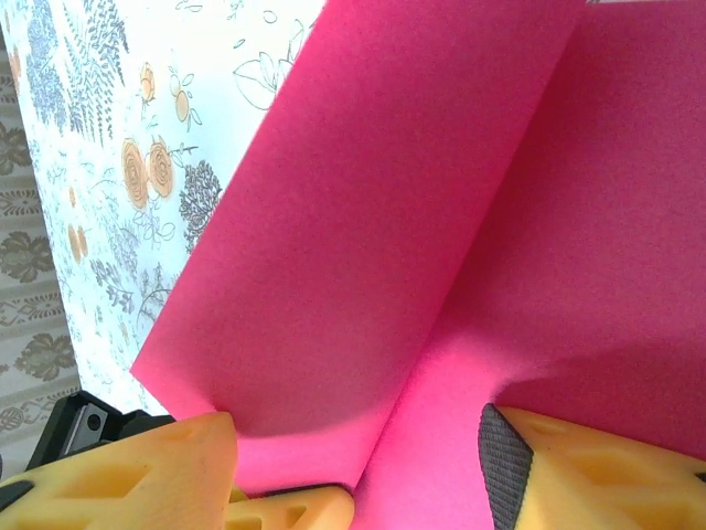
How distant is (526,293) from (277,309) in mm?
48

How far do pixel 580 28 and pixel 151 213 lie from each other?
0.217 m

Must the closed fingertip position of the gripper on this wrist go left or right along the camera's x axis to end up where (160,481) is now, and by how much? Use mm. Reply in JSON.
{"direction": "left", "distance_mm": 30}

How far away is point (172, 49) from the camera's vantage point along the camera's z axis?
0.175 meters

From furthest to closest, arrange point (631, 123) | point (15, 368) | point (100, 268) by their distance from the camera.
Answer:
point (15, 368) → point (100, 268) → point (631, 123)

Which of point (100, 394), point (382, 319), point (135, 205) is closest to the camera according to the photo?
point (382, 319)

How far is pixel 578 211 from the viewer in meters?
0.074

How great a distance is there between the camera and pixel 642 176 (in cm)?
6.6

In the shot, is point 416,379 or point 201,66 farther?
point 201,66

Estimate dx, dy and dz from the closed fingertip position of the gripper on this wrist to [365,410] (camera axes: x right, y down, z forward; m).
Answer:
(0.001, -0.001, 0.008)

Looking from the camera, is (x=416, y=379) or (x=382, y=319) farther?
(x=416, y=379)

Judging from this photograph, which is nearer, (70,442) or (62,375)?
(70,442)

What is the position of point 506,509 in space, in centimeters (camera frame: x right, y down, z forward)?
(2.9, 4.6, 8.1)

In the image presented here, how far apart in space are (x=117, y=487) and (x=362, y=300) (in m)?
0.052

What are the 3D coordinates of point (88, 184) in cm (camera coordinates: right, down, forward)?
(-20.0, -5.9, 31.9)

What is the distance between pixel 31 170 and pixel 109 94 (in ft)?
1.429

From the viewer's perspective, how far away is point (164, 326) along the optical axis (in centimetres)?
8.1

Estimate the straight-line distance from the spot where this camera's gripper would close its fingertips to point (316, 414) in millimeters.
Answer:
11

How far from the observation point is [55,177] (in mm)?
404

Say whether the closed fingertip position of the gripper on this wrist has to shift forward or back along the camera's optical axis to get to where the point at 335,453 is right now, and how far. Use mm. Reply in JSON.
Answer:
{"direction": "forward", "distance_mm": 17}

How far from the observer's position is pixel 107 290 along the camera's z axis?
33.7 cm

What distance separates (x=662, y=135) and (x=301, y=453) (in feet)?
0.327

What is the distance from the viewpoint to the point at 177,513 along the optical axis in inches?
2.49

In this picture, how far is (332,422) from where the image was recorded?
0.330 feet

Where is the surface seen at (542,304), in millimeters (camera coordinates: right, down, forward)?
(35, 8, 82)

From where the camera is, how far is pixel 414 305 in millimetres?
87
